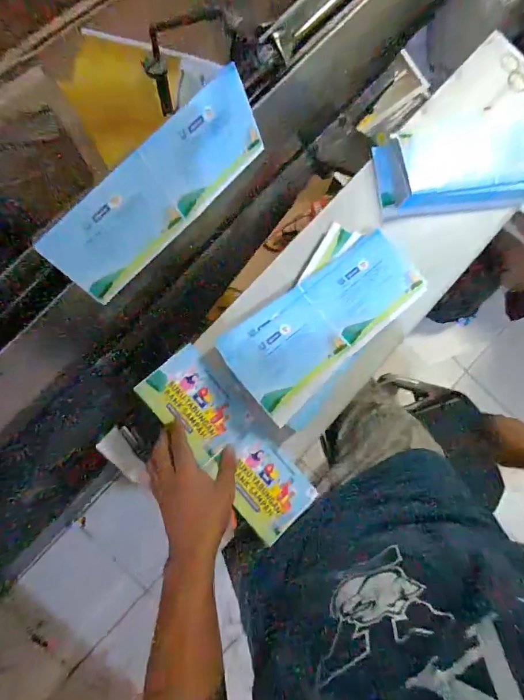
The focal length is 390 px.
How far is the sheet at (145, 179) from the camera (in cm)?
48.0
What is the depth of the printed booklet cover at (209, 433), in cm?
58.8
